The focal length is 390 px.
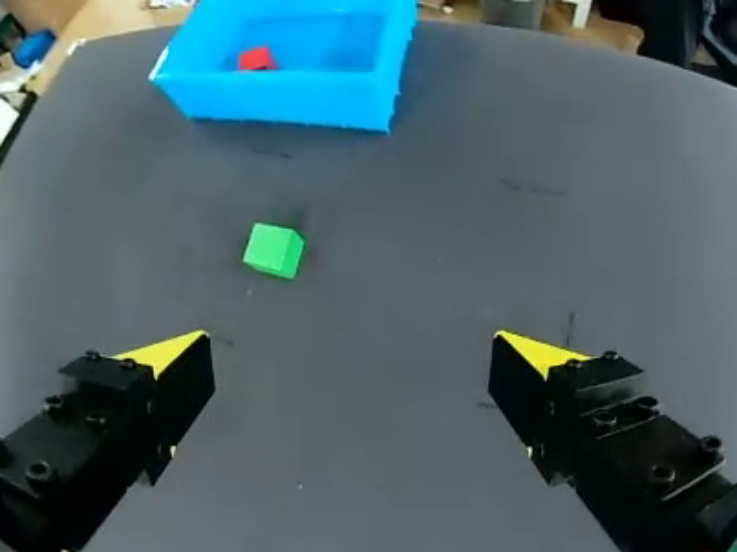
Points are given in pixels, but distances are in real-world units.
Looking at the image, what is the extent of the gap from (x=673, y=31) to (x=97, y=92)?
4.480 feet

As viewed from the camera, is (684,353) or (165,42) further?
(165,42)

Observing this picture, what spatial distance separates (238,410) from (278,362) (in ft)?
0.163

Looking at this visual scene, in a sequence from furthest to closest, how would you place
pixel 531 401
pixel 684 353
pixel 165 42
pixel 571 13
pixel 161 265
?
pixel 571 13 → pixel 165 42 → pixel 161 265 → pixel 684 353 → pixel 531 401

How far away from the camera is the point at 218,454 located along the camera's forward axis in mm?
256

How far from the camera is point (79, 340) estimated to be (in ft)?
0.983

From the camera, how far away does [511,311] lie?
249 millimetres

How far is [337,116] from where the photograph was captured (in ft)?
0.955

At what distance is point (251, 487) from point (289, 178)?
9.68 inches

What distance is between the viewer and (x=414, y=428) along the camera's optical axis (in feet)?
0.792

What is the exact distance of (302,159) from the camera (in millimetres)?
306

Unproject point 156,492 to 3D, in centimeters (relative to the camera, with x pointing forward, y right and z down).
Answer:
(25.4, -17.3, 19.3)

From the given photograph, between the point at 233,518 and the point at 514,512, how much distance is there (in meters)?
0.199

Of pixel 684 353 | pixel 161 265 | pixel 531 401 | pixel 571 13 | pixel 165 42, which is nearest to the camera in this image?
pixel 531 401

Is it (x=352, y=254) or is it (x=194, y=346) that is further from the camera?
(x=352, y=254)

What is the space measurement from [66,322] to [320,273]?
0.915ft

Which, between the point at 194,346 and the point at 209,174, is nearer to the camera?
the point at 194,346

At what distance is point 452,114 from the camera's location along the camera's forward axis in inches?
11.57

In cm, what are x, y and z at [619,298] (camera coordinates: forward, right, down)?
(23.5, 17.7, 2.4)

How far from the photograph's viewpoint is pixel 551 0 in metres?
1.146

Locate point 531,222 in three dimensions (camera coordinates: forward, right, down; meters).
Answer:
(0.261, 0.118, -0.036)

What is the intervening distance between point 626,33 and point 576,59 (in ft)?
4.476

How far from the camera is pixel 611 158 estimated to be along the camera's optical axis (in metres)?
0.259
